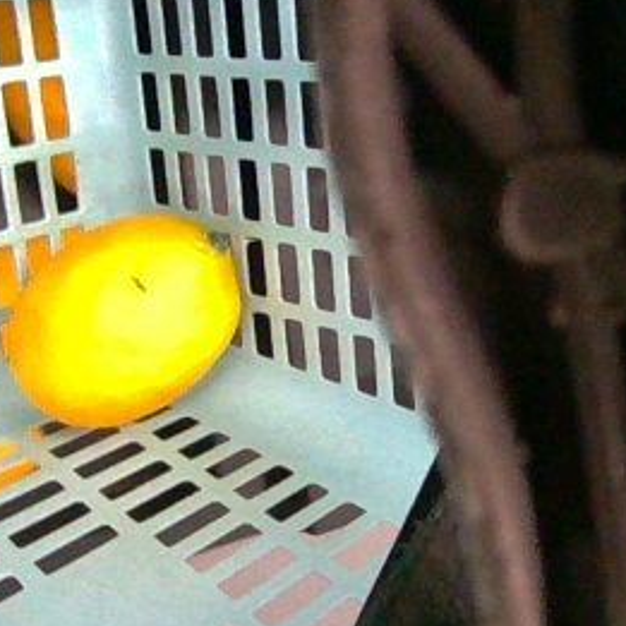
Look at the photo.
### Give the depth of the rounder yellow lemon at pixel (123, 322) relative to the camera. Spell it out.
thirty centimetres

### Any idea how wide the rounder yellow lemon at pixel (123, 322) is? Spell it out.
eight centimetres

